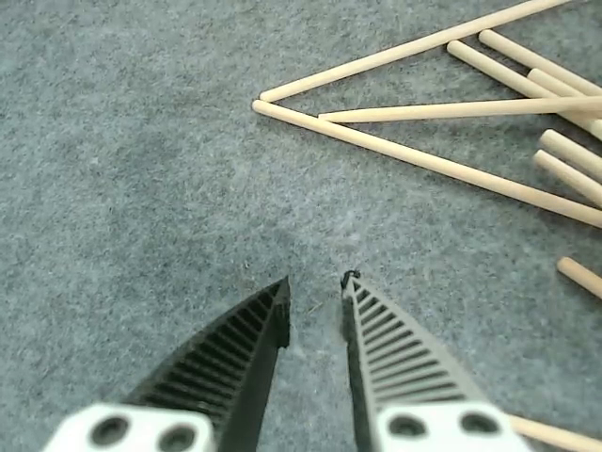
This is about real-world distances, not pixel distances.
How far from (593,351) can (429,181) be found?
8.2cm

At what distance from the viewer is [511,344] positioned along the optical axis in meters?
0.15

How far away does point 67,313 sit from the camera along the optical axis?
19.4 centimetres

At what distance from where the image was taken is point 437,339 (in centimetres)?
15.5

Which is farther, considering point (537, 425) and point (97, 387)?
point (97, 387)

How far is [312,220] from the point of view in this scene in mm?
181

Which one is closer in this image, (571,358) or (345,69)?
(571,358)

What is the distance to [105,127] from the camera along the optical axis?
22.3cm

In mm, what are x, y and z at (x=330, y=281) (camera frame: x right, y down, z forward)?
(12, 22, 171)

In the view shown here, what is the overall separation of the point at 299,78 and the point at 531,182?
11.2 cm

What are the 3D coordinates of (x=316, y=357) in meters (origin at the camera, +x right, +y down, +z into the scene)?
(0.006, 0.050, 0.163)

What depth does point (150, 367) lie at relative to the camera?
0.18m

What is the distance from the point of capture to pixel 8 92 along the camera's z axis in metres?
0.25

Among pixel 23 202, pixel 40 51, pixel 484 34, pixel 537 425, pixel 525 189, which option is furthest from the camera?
pixel 40 51

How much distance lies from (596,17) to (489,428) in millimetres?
187

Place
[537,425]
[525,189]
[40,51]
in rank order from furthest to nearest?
[40,51], [525,189], [537,425]

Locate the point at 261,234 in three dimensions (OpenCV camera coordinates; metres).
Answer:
(-0.017, 0.004, 0.184)

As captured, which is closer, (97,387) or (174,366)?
(174,366)

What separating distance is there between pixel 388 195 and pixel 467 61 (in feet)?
0.23

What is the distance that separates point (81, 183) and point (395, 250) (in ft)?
0.52

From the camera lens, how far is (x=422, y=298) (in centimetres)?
16.1

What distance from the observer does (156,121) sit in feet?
0.71
